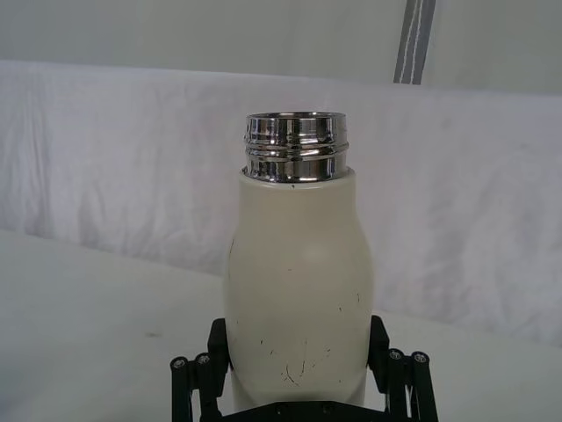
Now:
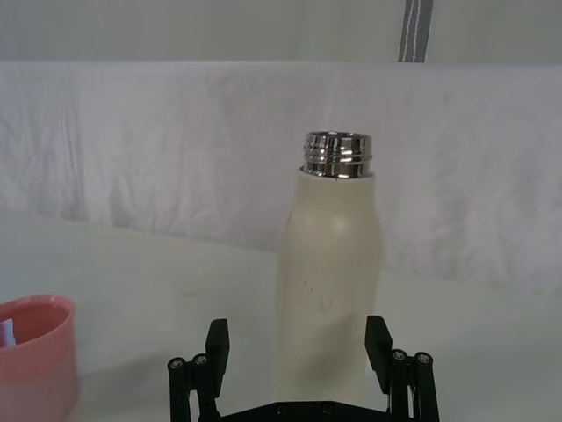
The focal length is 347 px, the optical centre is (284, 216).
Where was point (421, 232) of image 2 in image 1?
[413, 268]
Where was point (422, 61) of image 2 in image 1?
[419, 82]
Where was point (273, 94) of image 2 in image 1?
[258, 111]
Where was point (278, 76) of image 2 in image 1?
[265, 92]
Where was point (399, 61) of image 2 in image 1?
[396, 81]
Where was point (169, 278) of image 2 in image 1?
[130, 314]
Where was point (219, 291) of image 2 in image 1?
[184, 334]
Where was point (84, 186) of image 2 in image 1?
[51, 198]
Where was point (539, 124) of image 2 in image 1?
[546, 160]
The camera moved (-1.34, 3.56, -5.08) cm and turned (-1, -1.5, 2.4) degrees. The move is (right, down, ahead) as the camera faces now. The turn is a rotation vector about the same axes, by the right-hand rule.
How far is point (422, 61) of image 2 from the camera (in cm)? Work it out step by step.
Same point in image 1: (419, 82)
Lens distortion: small
Without the rotation = (419, 82) rotated by (1, 1.5, -2.4) degrees = (425, 68)
Shift in y = 68 − 61 = 7 px, too small to triangulate
Depth by eye ≈ 69.0 cm
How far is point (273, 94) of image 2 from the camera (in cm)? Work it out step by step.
Same point in image 1: (258, 111)
Lens distortion: small
Without the rotation = (258, 111) rotated by (1, 1.5, -2.4) degrees = (262, 106)
Shift in y = 106 − 94 = 12 px
Pixels from centre = 106 − 216 = -110 px
Depth = (focal length × move down − pixels from centre × move ahead) ÷ shift = (347 × 3.56 − (-110) × (-5.08)) ÷ 12 = (1235.32 − 558.8) ÷ 12 = 676.52 ÷ 12 = 56.4 cm
